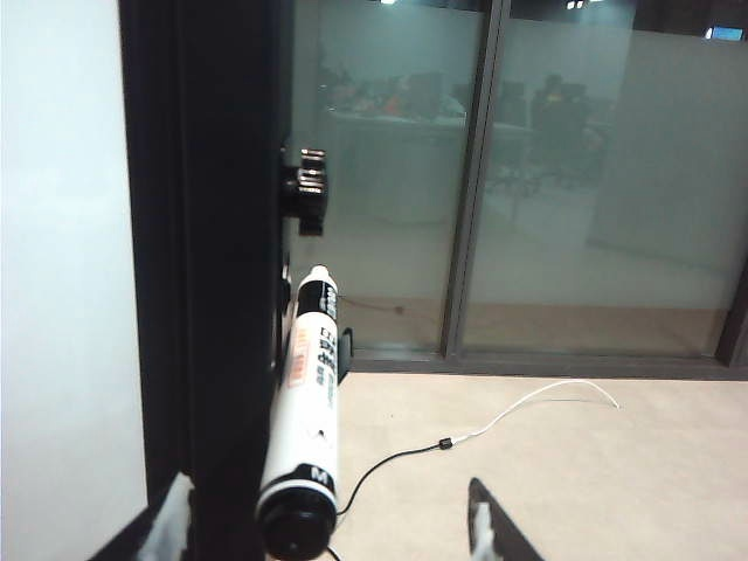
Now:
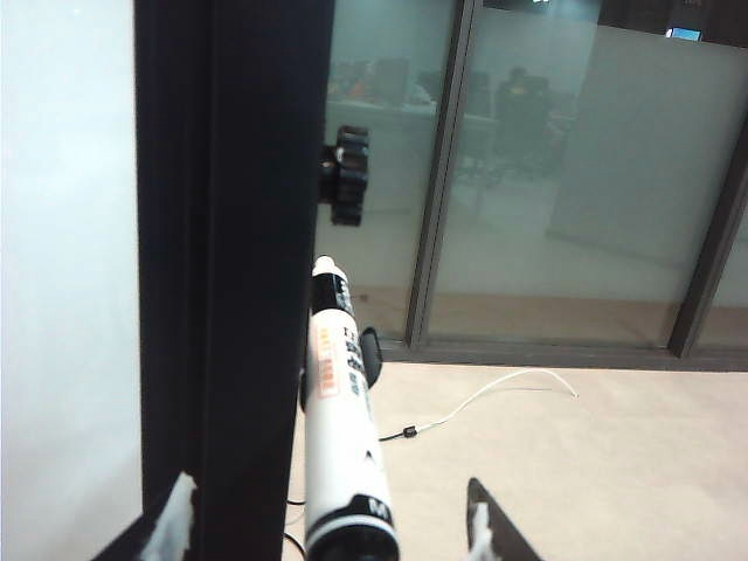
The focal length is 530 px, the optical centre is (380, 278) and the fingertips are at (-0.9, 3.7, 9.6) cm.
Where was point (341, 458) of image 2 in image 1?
[295, 435]
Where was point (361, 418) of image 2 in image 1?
[321, 404]
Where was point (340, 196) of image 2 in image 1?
[303, 211]
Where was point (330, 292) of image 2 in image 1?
[315, 297]
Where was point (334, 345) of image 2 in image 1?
[310, 343]
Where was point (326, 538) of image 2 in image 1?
[272, 497]
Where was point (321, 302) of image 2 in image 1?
[306, 306]
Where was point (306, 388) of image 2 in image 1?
[281, 381]
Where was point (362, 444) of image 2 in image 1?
[317, 424]
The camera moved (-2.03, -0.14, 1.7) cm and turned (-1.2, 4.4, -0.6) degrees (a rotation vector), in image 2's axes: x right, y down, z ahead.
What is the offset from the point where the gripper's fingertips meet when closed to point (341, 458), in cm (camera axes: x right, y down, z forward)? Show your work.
Match in image 1: (295, 435)
Lens distortion: small
With the camera's turn undone = (295, 435) rotated by (1.2, -4.4, 0.6) degrees = (252, 424)
Shift in x = 252 - 341 = -89 px
Pixels from centre = 252 - 380 = -128 px
Depth = (focal length · move right - pixels from centre · move ahead) / shift = (530 · (-2.03) - (-128) · 1.7) / (-89) = (-1075.9 - (-217.6)) / (-89) = -858.3 / (-89) = 9.6 cm
Right of the camera = (x - centre x) · depth / focal length = (341 - 380) · 9.6 / 530 = -0.7 cm
Down from the camera = (y - centre y) · depth / focal length = (458 - 278) · 9.6 / 530 = 3.3 cm
Offset = (right, down, depth) - fingertips = (-0.7, 3.3, 9.6) - (-0.9, 3.7, 9.6) = (0.2, -0.4, 0.0) cm
Is that point where the fingertips would close? yes
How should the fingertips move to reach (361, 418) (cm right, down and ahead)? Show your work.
Match in image 1: (321, 404)
Lens distortion: small
With the camera's turn undone = (321, 404) rotated by (1.2, -4.4, 0.6) degrees = (278, 393)
Shift in x = 278 - 361 = -83 px
Pixels from centre = 278 - 380 = -102 px
Depth = (focal length · move right - pixels from centre · move ahead) / shift = (530 · (-2.03) - (-102) · 1.7) / (-83) = (-1075.9 - (-173.4)) / (-83) = -902.5 / (-83) = 10.9 cm
Right of the camera = (x - centre x) · depth / focal length = (361 - 380) · 10.9 / 530 = -0.4 cm
Down from the camera = (y - centre y) · depth / focal length = (418 - 278) · 10.9 / 530 = 2.9 cm
Offset = (right, down, depth) - fingertips = (-0.4, 2.9, 10.9) - (-0.9, 3.7, 9.6) = (0.5, -0.8, 1.3) cm
Is that point where the fingertips would close? no
